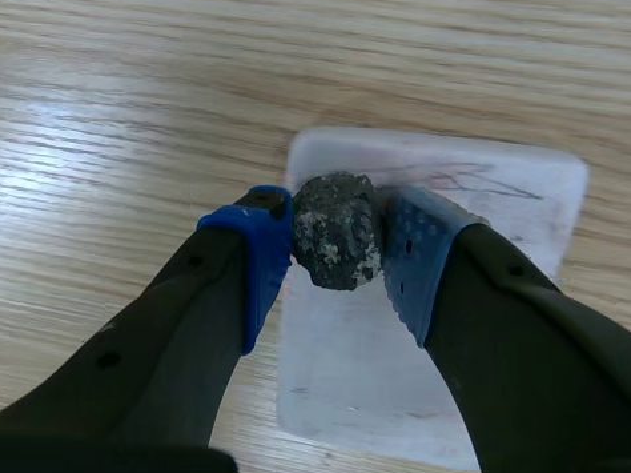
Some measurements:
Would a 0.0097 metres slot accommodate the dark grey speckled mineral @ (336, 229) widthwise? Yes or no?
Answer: No
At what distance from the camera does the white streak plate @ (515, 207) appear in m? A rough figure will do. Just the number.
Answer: 0.12
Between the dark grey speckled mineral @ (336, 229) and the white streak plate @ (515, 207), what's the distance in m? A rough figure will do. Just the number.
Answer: 0.04
